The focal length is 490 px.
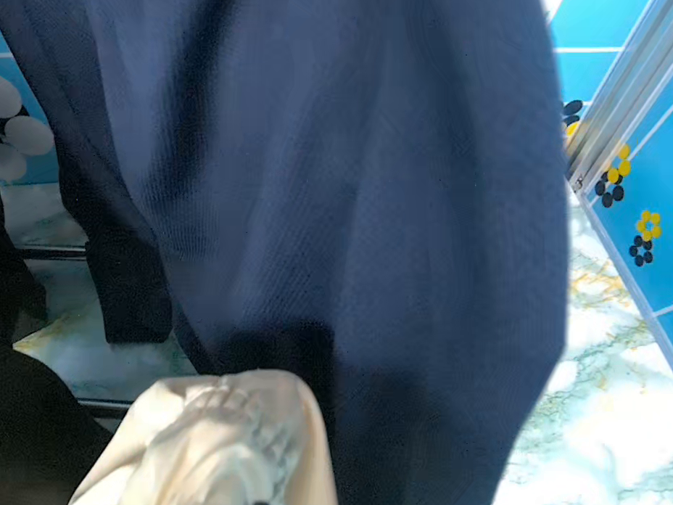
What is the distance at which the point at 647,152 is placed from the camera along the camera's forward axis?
0.604 m

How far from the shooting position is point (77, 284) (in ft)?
1.630

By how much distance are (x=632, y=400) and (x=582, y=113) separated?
1.015 ft

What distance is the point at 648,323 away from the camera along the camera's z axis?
598 mm

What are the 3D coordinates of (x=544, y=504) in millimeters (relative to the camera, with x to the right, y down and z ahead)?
(161, 193, 447)

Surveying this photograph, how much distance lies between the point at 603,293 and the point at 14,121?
2.181ft

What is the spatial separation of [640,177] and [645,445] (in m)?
0.268

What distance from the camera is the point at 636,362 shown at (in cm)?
53.7

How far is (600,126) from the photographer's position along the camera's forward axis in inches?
24.92

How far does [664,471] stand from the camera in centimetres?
48.0

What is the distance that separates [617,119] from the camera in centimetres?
61.8

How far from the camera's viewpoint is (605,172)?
660 mm

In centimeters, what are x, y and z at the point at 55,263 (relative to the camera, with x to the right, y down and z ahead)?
(-32.5, 1.2, 50.6)

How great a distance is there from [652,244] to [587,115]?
15.4 centimetres

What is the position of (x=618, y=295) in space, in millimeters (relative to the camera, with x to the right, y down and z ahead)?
(275, 42, 579)

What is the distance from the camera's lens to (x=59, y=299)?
0.482 meters
